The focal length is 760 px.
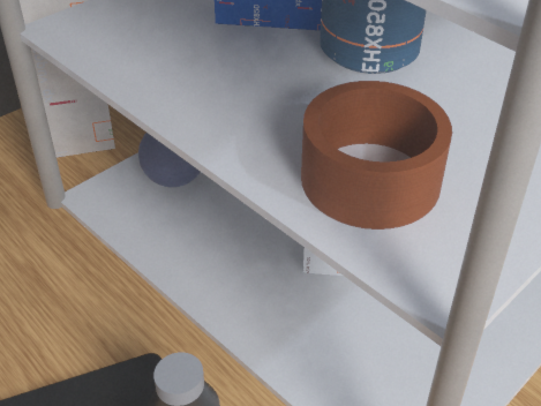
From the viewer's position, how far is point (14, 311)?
683mm

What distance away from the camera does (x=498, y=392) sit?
0.612 meters

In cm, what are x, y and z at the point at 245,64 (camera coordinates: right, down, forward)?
(-2.0, -11.2, 61.1)

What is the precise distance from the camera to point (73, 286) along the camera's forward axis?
0.703m

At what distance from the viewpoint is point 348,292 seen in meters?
0.688

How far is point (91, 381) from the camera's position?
62.2 centimetres

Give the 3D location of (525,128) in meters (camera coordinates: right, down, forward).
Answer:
(0.101, -0.029, 0.294)

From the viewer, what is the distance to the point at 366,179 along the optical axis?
0.450 meters

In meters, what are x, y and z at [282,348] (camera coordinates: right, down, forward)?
(0.010, 0.122, 0.644)

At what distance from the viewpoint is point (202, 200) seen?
0.775 metres

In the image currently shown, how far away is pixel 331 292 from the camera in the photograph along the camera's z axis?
688 millimetres

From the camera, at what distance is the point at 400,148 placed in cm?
53.1

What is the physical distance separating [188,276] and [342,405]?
0.187 m

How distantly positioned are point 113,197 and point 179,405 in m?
0.341
